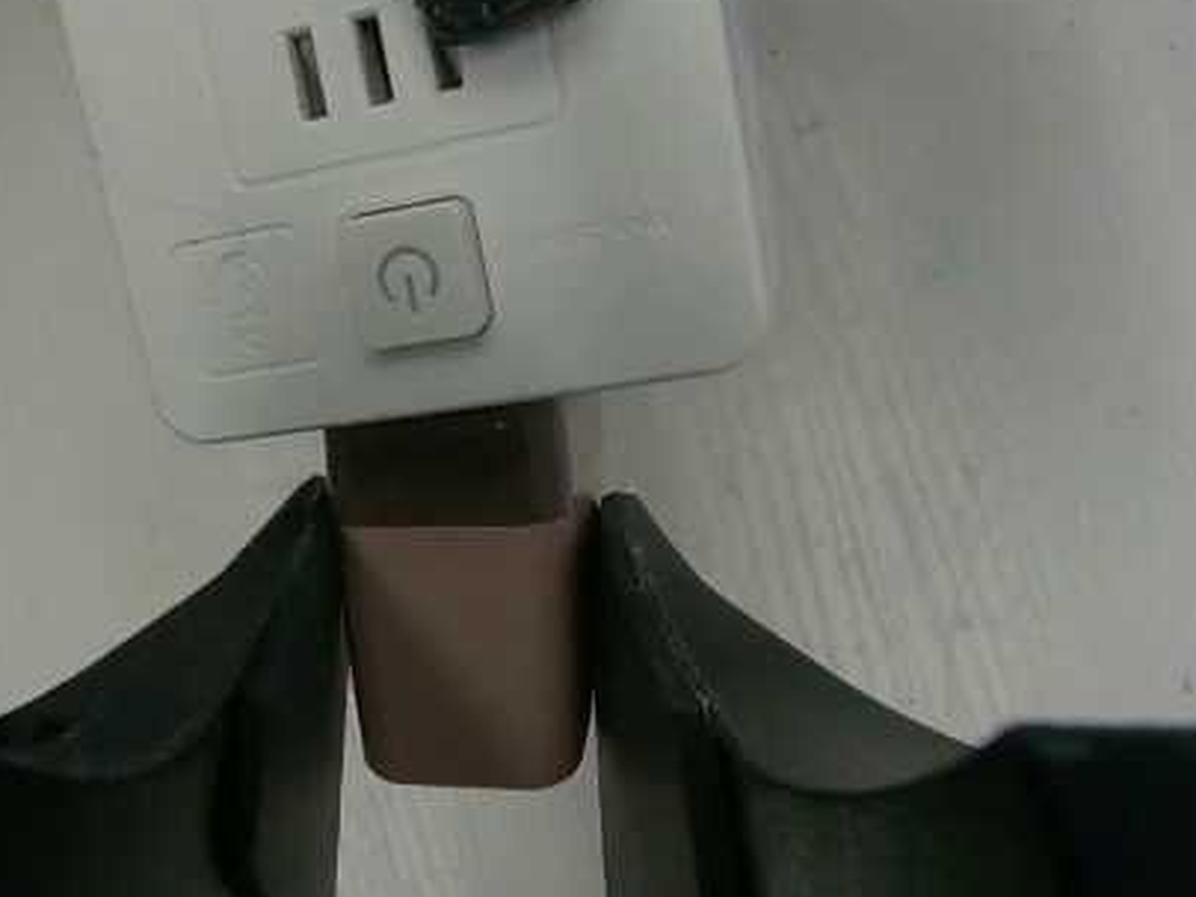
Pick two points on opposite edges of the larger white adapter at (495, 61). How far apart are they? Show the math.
Real size ~ 5.6 cm
Edge pixels: (94, 124), (735, 24)
Size in pixels = sqrt((735 - 94)**2 + (124 - 24)**2) = 649 px
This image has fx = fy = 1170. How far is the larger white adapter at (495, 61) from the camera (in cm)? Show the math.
Distance from the camera = focal length * real size / size in pixels = 1170 * 5.6 / 649 = 10.1 cm
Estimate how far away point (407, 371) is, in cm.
10.4
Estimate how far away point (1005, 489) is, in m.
0.230
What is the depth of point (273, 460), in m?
0.248
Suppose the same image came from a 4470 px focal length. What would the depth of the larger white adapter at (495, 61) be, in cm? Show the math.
Distance from the camera = focal length * real size / size in pixels = 4470 * 5.6 / 649 = 38.6 cm
